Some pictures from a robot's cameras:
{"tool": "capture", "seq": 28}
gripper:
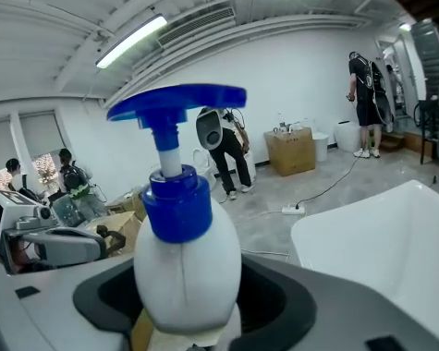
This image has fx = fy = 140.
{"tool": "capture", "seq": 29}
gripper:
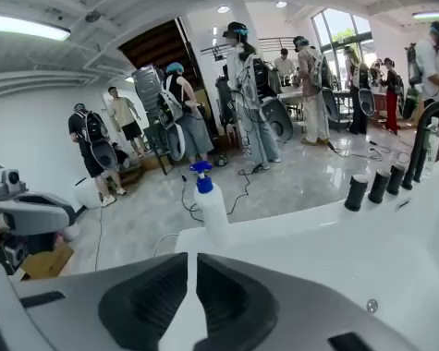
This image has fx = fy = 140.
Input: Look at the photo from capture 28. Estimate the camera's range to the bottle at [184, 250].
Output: The bottle at [184, 250] sits about 0.06 m away.
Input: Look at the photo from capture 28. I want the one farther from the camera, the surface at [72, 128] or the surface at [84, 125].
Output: I think the surface at [84, 125].
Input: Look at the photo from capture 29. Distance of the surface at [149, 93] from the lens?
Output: 2.30 m.
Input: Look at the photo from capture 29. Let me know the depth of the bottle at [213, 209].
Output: Its depth is about 0.26 m.
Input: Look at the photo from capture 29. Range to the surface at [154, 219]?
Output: Around 1.35 m.
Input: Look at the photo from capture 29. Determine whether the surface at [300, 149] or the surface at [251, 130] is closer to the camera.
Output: The surface at [251, 130].
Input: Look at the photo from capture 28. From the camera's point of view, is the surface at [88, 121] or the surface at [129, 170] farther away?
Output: The surface at [129, 170] is the farther one.
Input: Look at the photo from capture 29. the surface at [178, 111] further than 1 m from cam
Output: yes
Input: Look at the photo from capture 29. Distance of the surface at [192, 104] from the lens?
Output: 1.58 m from the camera.
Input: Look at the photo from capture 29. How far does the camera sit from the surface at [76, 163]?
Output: That's 1.82 m.
